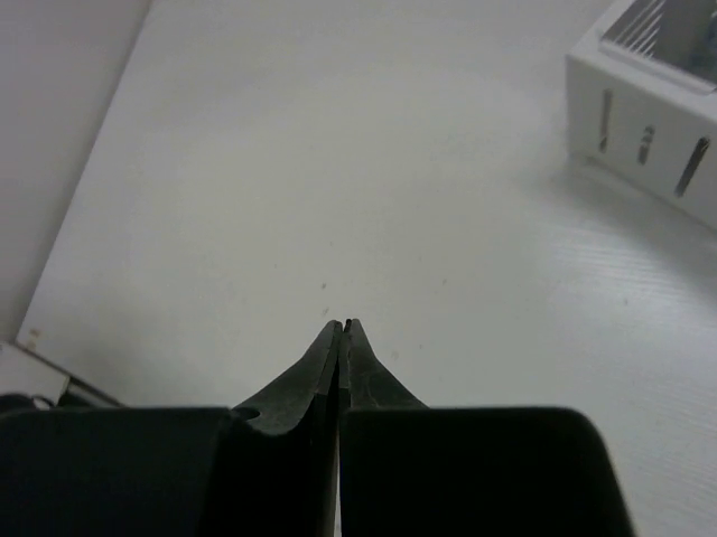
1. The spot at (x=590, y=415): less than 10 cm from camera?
No
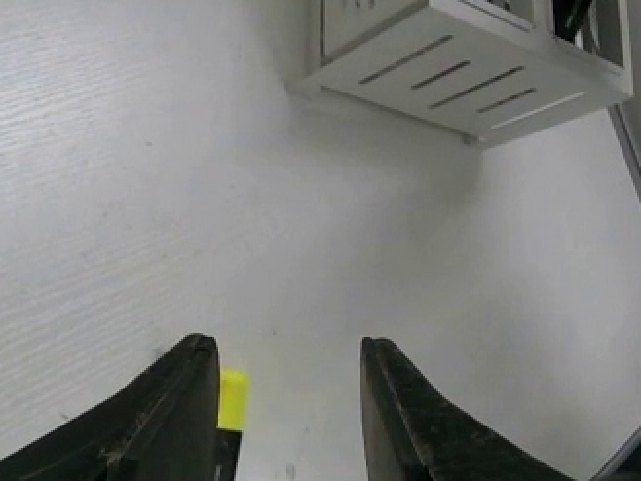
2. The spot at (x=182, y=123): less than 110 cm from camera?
Yes
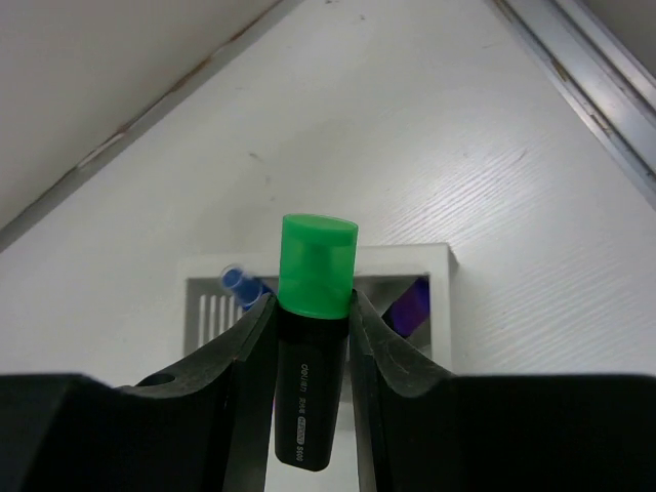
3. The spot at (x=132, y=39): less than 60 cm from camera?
Yes
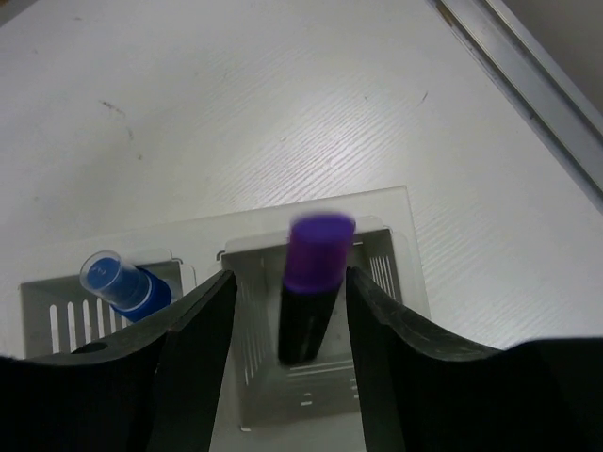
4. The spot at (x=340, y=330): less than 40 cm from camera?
Yes
